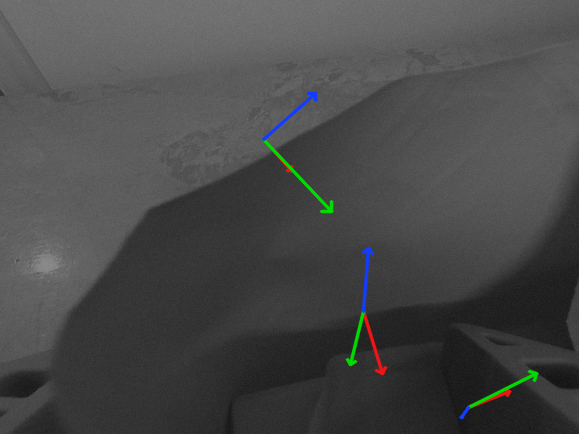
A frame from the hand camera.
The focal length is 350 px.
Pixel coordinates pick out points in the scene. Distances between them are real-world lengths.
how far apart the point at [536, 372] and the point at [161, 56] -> 519 millimeters
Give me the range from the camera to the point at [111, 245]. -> 293 millimeters
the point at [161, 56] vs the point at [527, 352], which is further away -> The point at [161, 56]
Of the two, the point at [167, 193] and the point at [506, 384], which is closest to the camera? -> The point at [506, 384]
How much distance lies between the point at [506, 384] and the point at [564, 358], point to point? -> 14 millimeters
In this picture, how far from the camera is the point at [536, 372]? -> 70 millimeters
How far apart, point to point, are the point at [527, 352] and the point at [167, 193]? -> 302 millimeters
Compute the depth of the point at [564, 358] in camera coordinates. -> 71 millimeters
